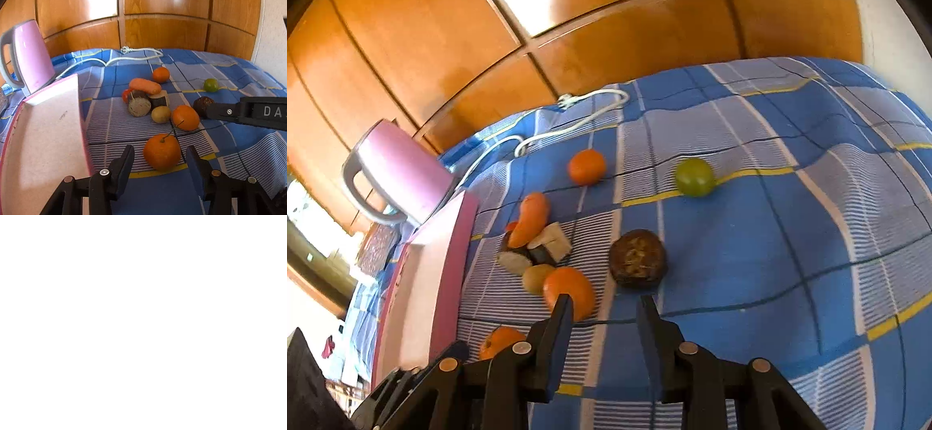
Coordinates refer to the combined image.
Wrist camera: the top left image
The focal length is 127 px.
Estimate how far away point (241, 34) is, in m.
0.489
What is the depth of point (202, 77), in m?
0.315
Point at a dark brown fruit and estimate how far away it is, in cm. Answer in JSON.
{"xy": [202, 104], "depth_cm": 19.5}
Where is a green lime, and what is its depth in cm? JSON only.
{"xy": [211, 85], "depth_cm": 24.9}
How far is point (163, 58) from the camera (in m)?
0.393
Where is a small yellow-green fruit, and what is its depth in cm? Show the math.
Location: (160, 114)
Edges: (151, 114), (171, 114)
Apparent size = 171 - 151 = 20 px
True size ≈ 2.8 cm
Depth = focal length · true size / apparent size = 127 · 2.8 / 20 = 17.8 cm
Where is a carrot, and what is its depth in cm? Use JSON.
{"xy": [144, 86], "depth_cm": 20.1}
